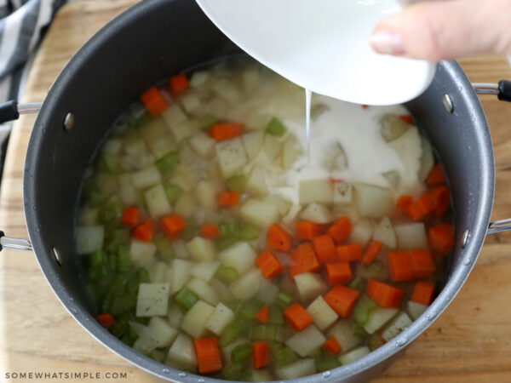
Prompt: depth check: pixel (242, 143) vs pixel (343, 72), which is farther
Tell me briefly.
Response: Pixel (242, 143), I'd say.

Prompt: The diced carrot near (207, 355) — depth? Answer in a sentence.
Response: The diced carrot near (207, 355) sits about 17.6 inches away.

Prompt: For this image, determine the depth of the diced potato near (230, 156). Tell me briefly.
Response: Close to 19.9 inches.

